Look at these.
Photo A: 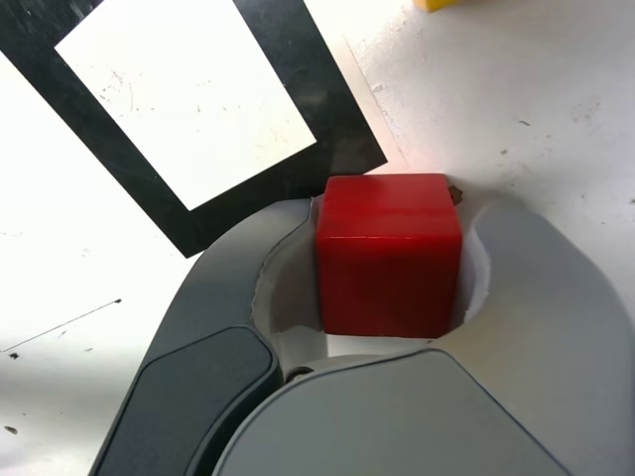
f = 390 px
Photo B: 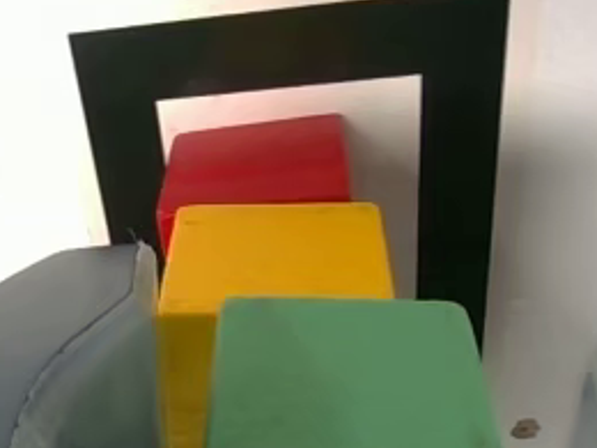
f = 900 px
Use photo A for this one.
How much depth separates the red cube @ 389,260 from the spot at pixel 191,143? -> ~4 centimetres
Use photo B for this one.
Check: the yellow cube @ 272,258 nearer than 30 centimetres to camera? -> yep
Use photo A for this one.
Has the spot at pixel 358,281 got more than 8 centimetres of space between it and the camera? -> yep
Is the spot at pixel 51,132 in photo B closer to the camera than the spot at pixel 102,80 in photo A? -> nope
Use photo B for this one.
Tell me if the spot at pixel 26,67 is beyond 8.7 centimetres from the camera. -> yep
